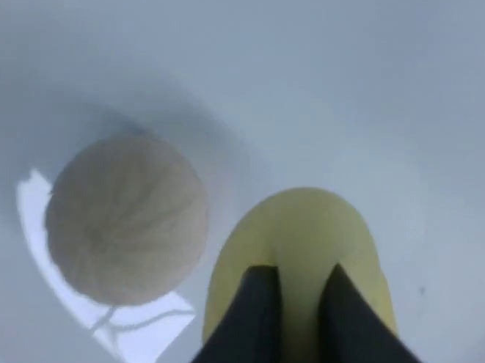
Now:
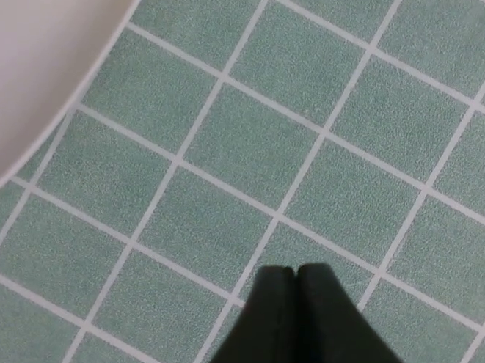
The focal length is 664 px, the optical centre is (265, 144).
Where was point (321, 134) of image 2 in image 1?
out of view
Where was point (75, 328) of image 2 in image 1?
out of view
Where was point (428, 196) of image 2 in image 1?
out of view
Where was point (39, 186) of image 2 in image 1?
out of view
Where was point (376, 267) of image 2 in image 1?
out of view
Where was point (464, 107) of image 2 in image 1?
out of view
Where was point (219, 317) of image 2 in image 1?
out of view
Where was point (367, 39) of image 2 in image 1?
out of view
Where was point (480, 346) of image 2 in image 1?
out of view
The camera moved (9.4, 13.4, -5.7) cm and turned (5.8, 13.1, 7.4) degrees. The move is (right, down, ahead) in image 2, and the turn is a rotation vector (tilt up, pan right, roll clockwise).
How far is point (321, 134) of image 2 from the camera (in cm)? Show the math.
Same point in image 1: out of view, so can't triangulate
Depth by eye ≈ 28.1 cm
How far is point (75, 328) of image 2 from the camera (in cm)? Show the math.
Same point in image 1: out of view, so can't triangulate
Depth by eye ≈ 28.4 cm
